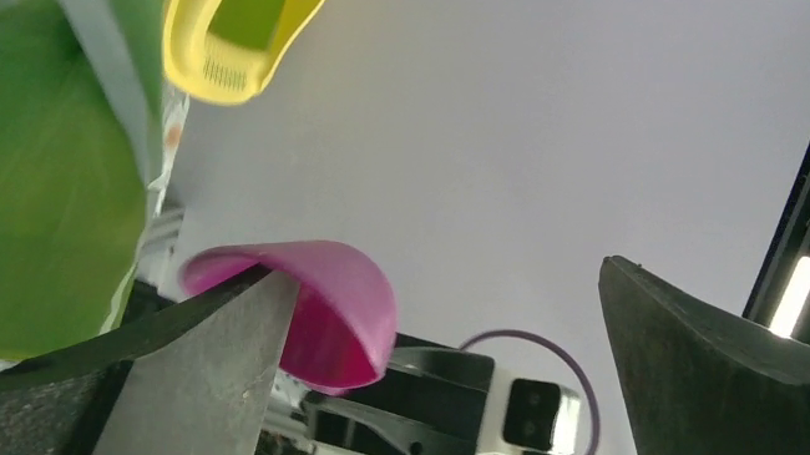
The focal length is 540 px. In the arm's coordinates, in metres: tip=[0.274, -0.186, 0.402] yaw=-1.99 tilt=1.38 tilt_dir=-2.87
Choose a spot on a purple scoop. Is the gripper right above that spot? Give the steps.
Purple scoop: at (342, 309)
Going straight down, the gripper lands at: (6, 125)
Gap right in the picture ≈ -0.019 m (measured parallel to the ground, though from here the point appears right of the landing spot)
Gap up in the picture ≈ 0.012 m (measured parallel to the ground, though from here the point appears below the landing spot)
Picture right, in the arm's axes = (cos(yaw), sin(yaw)) = (cos(-1.99), sin(-1.99)) = (-0.407, -0.913)
Picture up, in the arm's axes = (-sin(yaw), cos(yaw)) = (0.913, -0.407)
Move = gap right × picture right + gap up × picture up = -0.019 × (-0.407, -0.913) + 0.012 × (0.913, -0.407) = (0.019, 0.012) m
Target = tip + move = (0.274, -0.186) + (0.019, 0.012) = (0.293, -0.174) m
Length of the move = √(0.019² + 0.012²) = 0.022 m
Lined up (within 0.02 m)? 0.022 ≥ 0.02, so no
